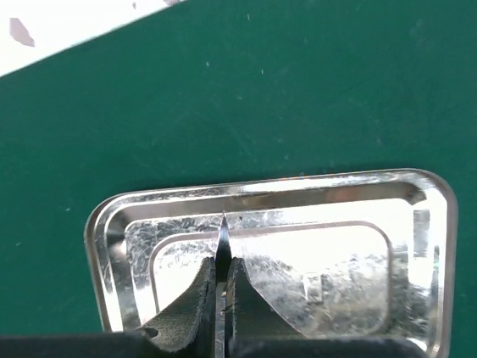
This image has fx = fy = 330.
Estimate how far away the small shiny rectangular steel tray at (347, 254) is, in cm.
23.0
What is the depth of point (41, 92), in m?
0.208
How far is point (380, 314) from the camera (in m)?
0.241
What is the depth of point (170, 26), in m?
0.199
